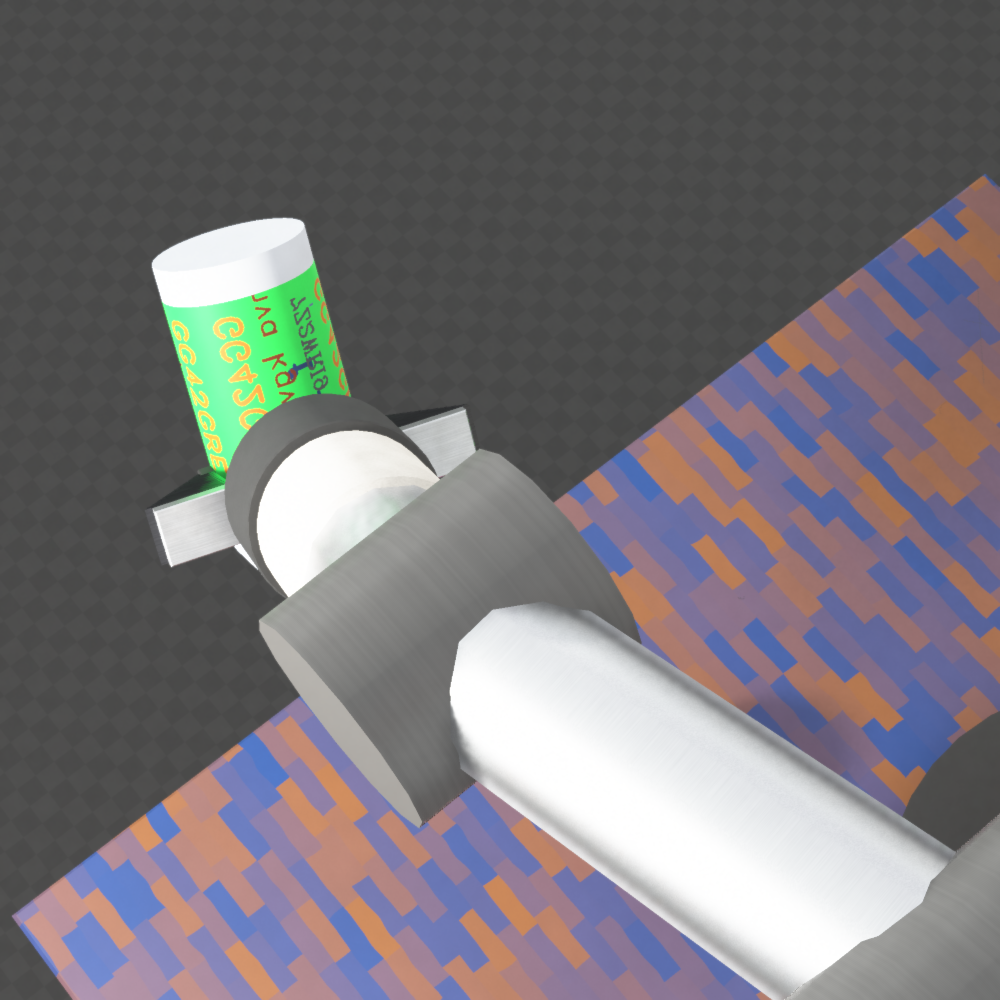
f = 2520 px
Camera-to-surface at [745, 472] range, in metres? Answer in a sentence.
From where the picture was taken, the surface at [745, 472] is about 1.38 m away.

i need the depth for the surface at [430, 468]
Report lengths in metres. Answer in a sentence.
Looking through the camera, the surface at [430, 468] is about 0.97 m away.

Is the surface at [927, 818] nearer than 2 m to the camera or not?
yes

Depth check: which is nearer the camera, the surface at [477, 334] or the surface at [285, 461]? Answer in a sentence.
In this photo, of the surface at [477, 334] and the surface at [285, 461], the one closer to the camera is the surface at [285, 461].

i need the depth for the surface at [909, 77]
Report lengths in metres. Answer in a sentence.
The distance from the camera to the surface at [909, 77] comes out to 2.20 m.

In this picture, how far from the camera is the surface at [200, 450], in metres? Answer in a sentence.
The surface at [200, 450] is at a depth of 2.10 m.

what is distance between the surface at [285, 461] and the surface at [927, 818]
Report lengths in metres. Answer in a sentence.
In the real scene, the surface at [285, 461] and the surface at [927, 818] are separated by 0.48 m, point to point.

